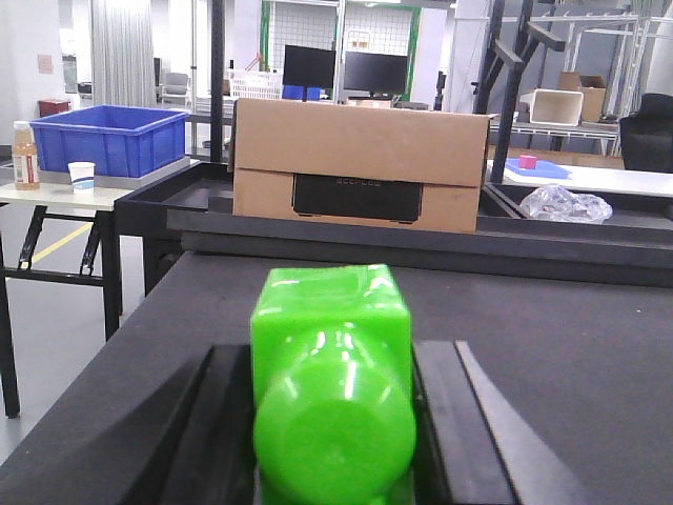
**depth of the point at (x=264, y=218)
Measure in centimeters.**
94.6 centimeters

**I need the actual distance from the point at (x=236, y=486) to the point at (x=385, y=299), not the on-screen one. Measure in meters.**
0.042 meters

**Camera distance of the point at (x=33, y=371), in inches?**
78.7 inches

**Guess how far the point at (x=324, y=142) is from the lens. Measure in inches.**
36.9 inches

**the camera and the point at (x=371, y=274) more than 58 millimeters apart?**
yes

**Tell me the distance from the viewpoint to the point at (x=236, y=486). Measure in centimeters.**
8.3 centimeters

